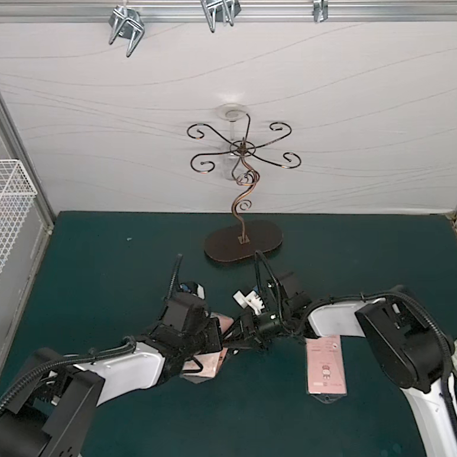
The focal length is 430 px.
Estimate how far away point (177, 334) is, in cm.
73.5
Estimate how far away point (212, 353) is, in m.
0.85
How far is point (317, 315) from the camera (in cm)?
78.1
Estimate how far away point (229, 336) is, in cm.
97.0
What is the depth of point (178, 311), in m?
0.74
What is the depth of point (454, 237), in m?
1.21
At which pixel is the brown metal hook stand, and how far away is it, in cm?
(252, 240), 116.8 cm
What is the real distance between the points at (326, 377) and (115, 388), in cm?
51.1
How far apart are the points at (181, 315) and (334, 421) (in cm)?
41.1
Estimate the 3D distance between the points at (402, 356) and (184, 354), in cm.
34.6
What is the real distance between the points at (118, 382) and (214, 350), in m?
0.30
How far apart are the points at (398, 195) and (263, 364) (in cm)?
62.9
